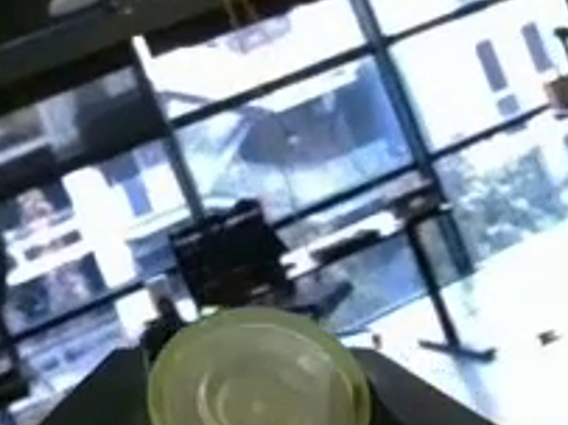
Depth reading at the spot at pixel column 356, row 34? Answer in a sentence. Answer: Its depth is about 4.77 m.
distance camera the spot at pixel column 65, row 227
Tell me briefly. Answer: 4.45 m from the camera.
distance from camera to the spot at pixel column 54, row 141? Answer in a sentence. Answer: It's 4.48 m away.
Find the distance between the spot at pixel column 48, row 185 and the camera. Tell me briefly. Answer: Depth: 4.46 m.
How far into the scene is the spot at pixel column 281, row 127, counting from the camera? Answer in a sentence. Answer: The spot at pixel column 281, row 127 sits about 4.68 m away.
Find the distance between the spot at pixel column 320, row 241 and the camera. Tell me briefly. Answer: Approximately 4.66 m.
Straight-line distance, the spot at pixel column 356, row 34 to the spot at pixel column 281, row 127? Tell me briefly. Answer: roughly 0.61 m
